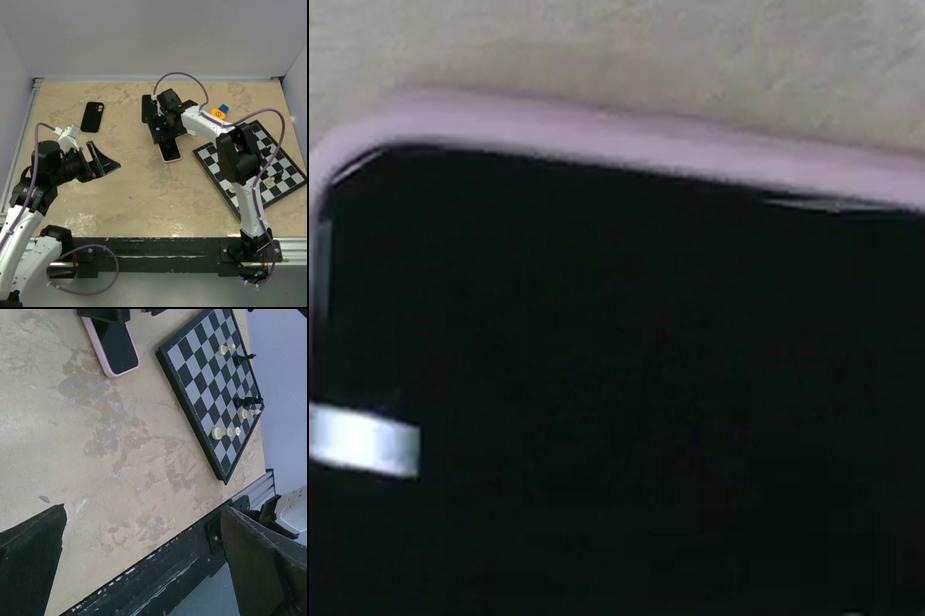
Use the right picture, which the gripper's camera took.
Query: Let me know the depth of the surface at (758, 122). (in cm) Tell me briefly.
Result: Measured from the camera, the surface at (758, 122) is 14.6 centimetres away.
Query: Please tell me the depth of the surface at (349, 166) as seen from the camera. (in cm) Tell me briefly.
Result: The distance from the camera to the surface at (349, 166) is 13.6 centimetres.
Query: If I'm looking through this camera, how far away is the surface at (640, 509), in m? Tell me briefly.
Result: Measured from the camera, the surface at (640, 509) is 0.146 metres away.
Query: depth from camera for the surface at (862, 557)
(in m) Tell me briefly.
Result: Looking through the camera, the surface at (862, 557) is about 0.147 metres away.
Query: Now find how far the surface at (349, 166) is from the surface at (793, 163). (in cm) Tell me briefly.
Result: Straight-line distance, the surface at (793, 163) to the surface at (349, 166): 4.3 centimetres.
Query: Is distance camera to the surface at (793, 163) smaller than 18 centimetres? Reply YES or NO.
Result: YES
